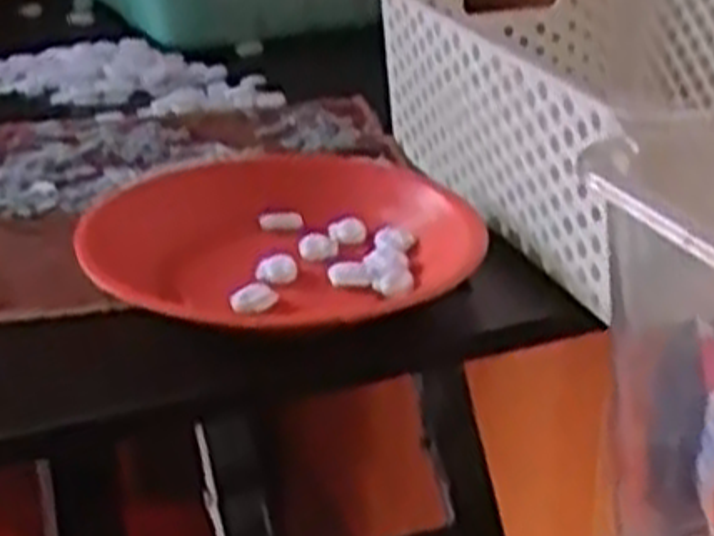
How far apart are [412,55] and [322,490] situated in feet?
0.862

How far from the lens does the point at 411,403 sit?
70.5 centimetres

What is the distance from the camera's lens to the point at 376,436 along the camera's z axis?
0.714 m

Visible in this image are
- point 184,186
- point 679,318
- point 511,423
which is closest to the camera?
point 679,318

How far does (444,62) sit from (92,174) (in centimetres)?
23.3

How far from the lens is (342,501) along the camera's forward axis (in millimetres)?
748

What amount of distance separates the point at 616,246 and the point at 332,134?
33.9cm

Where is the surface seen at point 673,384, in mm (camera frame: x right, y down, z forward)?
(160, 59, 650)

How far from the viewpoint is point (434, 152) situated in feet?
2.567

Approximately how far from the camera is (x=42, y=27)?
4.734 feet

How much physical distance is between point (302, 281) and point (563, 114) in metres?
0.159

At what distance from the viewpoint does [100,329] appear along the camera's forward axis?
2.165ft

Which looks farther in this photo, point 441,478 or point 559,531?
point 559,531

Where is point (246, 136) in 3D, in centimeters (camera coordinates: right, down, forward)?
(-7.4, -8.8, 86.6)

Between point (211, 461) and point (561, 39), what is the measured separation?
0.373 m

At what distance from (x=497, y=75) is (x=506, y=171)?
0.053m

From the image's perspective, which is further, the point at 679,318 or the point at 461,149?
the point at 461,149

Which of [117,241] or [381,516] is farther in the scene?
[381,516]

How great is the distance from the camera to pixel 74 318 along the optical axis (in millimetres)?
635

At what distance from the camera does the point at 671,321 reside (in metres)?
0.632

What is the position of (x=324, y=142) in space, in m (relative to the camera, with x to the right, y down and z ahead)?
(-0.022, -0.086, 0.887)

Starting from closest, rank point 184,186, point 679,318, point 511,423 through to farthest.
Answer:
point 679,318
point 184,186
point 511,423

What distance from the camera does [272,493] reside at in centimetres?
74.8
